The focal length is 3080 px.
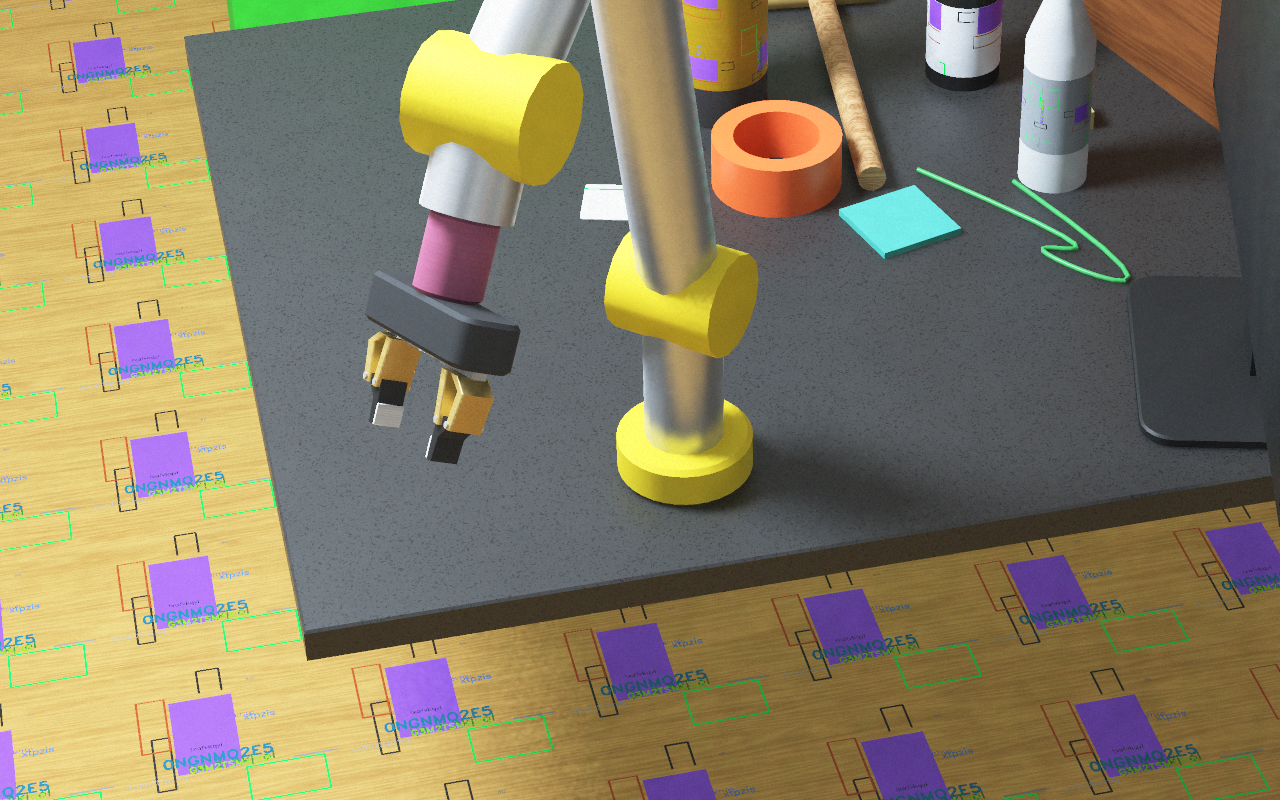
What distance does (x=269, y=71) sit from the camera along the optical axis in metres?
2.875

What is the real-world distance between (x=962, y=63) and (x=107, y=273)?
4.792ft

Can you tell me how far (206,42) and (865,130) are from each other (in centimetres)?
64.9

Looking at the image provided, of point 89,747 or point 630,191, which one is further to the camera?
point 89,747

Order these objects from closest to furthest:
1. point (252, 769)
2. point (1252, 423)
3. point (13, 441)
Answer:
point (1252, 423) < point (252, 769) < point (13, 441)

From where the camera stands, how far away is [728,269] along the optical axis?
225.0 centimetres

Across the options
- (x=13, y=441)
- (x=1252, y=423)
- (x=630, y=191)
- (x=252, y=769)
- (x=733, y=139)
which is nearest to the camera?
(x=630, y=191)

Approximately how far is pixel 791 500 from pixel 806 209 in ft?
1.279

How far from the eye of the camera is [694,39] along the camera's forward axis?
107.37 inches

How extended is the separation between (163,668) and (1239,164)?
138.0 cm

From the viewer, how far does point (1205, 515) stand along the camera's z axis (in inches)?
136.16

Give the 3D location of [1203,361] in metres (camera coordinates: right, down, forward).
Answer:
(0.452, -0.031, 2.470)

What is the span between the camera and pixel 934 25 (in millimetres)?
2793

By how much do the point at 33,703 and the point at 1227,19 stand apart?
147.4 cm

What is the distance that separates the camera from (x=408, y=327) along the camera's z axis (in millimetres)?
1960

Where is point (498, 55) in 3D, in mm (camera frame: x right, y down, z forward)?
(-88, -215, 1924)

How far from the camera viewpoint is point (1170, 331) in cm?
250.3

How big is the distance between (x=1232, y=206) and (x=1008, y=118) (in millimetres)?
322

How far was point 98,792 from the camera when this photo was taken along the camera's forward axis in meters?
3.155

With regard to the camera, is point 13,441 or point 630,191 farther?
point 13,441

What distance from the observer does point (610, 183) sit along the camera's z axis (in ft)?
8.899

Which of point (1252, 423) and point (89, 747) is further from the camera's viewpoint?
point (89, 747)

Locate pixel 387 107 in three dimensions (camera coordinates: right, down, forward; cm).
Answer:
(-23.1, -26.8, 282.1)
